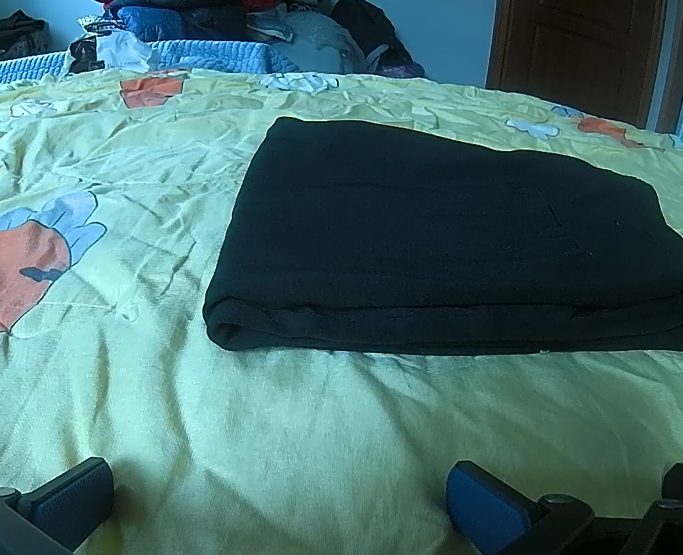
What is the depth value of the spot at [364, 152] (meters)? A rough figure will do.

Looks like 0.32 meters.

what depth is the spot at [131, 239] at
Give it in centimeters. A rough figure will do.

It's roughly 25 centimeters from the lens.

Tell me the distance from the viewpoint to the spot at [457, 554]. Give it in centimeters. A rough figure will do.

It's 12 centimeters away.

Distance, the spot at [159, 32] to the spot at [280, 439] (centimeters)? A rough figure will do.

My estimate is 182 centimeters.

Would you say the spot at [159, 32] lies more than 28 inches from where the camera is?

Yes.

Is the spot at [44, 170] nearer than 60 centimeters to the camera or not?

Yes.

